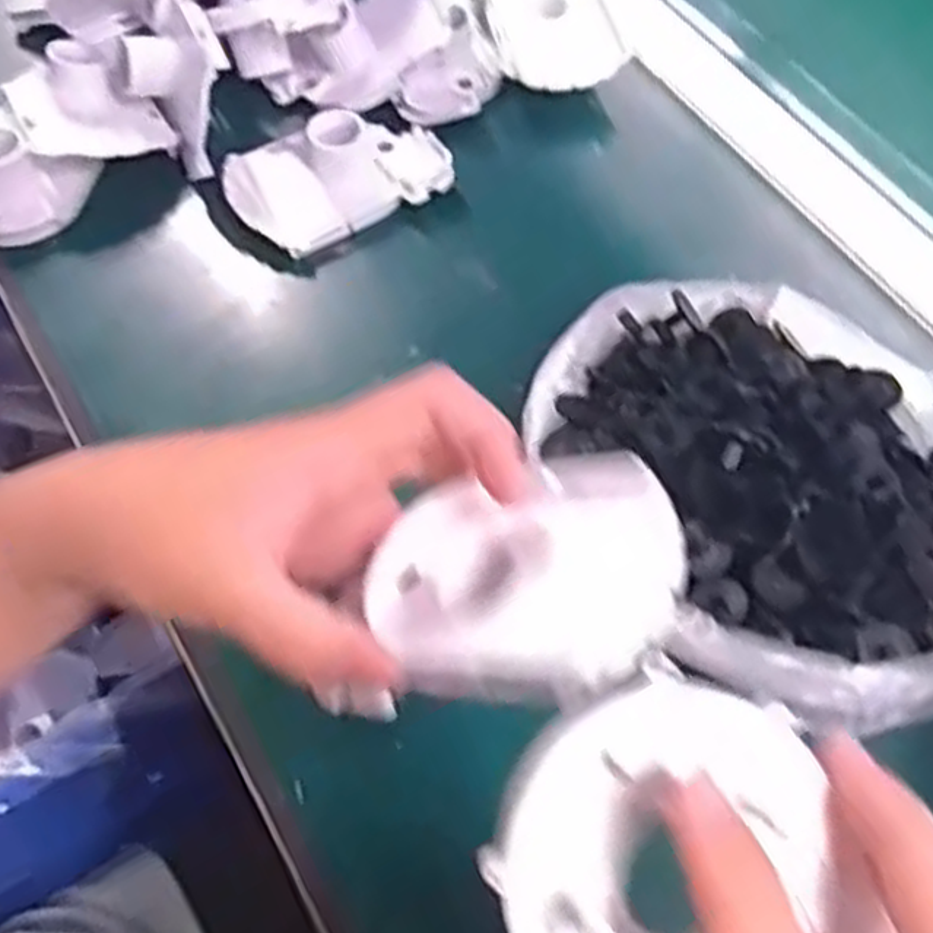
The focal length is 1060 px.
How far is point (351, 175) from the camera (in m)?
0.501
